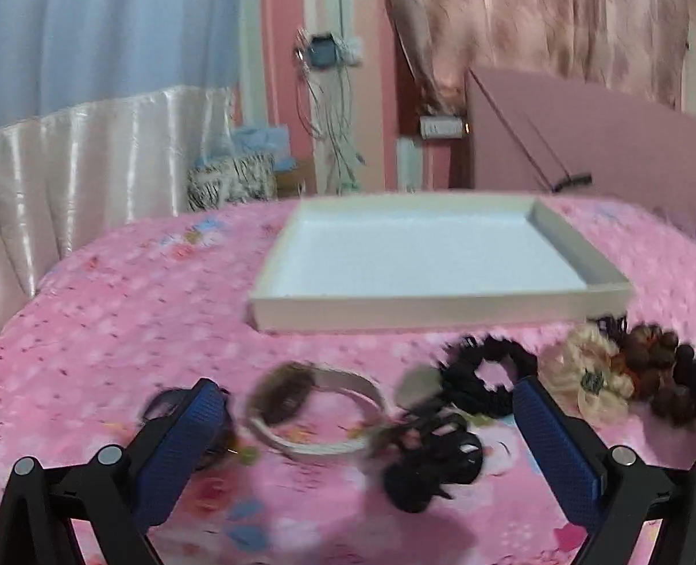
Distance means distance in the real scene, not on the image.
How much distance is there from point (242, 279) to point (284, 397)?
19.3 cm

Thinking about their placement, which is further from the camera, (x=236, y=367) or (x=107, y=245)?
(x=107, y=245)

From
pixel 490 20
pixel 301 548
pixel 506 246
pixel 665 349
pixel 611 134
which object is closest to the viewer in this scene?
pixel 301 548

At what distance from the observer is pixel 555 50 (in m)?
0.93

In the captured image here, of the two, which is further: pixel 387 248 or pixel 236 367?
pixel 387 248

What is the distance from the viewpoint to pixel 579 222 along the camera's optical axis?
16.59 inches

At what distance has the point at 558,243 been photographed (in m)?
0.37

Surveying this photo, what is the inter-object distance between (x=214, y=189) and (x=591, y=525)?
0.88 m

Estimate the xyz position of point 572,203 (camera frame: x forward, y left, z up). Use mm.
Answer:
(496, -371, 132)

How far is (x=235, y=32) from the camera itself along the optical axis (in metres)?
0.94

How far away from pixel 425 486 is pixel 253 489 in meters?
0.09

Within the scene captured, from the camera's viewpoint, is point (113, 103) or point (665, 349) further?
point (113, 103)

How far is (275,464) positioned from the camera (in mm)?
174

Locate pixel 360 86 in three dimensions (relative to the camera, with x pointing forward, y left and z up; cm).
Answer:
(105.9, -3.5, 65.2)

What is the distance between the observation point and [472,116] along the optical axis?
1.00 metres

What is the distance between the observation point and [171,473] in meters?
0.07

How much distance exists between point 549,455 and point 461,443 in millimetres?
65

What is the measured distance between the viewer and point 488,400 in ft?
0.62

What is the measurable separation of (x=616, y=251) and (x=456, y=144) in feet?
2.98

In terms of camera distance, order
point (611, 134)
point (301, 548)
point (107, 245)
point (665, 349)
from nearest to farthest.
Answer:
point (301, 548), point (665, 349), point (107, 245), point (611, 134)

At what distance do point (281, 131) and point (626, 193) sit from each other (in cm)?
132.5

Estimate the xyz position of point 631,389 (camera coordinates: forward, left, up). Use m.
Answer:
(0.167, -0.182, -0.070)

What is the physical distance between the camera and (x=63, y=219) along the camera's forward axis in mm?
444
